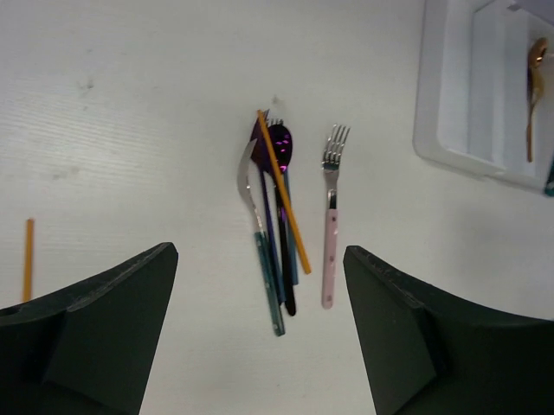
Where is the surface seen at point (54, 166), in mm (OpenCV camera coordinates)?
(-196, -42, 301)

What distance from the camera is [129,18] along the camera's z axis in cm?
33.4

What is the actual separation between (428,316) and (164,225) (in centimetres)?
29.4

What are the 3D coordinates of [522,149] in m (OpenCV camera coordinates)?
(0.394, -0.101, 0.528)

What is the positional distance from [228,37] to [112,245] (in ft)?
0.83

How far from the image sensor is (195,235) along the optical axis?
0.34 meters

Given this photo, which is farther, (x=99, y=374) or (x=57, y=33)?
(x=57, y=33)

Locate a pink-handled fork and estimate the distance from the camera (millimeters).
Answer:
(329, 251), 392 millimeters

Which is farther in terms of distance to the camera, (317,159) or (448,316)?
(317,159)

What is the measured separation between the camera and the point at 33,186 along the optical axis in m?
0.29

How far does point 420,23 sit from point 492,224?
1.035ft

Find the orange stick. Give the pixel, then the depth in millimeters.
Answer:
[28, 255], 288 millimeters

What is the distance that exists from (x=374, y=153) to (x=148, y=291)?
37.5 cm

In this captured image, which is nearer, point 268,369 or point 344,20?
point 268,369

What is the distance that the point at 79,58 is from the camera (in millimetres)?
315

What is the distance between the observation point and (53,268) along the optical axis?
11.58 inches

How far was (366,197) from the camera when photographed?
1.391 feet

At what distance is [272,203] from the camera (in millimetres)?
375

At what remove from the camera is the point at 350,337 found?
0.40 m
